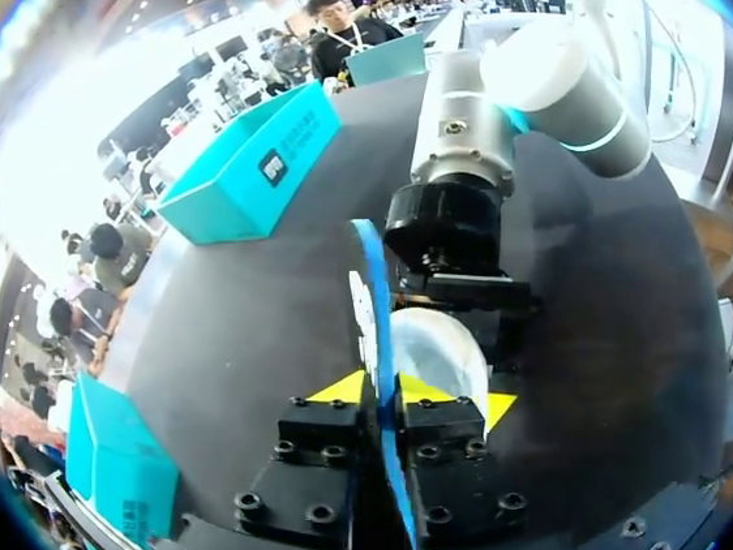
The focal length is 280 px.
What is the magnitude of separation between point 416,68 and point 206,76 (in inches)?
210.87

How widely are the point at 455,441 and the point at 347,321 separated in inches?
9.08

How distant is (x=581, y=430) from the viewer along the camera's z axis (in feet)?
0.471

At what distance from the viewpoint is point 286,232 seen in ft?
1.418

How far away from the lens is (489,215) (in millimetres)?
139

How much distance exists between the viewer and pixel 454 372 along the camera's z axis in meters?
0.120

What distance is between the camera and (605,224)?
22.0cm

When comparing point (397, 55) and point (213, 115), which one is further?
point (213, 115)

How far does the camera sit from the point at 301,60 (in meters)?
1.942

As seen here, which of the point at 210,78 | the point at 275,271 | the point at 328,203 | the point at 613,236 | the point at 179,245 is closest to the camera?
the point at 613,236

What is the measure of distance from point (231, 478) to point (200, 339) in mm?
229

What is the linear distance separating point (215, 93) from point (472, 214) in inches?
233.49

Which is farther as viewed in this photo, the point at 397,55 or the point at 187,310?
the point at 397,55

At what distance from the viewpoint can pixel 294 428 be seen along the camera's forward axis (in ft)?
0.241

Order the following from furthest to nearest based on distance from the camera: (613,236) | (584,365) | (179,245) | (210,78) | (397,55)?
(210,78) → (397,55) → (179,245) → (613,236) → (584,365)

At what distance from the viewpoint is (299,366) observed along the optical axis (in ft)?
0.942

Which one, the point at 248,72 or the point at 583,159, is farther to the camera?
the point at 248,72

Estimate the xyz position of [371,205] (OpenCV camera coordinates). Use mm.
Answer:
(6, -99, 386)

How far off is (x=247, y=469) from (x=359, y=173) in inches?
18.18

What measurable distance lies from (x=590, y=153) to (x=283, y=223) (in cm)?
44.4

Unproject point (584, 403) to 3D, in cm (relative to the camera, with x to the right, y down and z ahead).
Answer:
(17.6, 10.8, 15.4)

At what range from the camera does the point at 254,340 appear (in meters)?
0.333

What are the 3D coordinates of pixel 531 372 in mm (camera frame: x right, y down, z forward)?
(137, 83, 192)
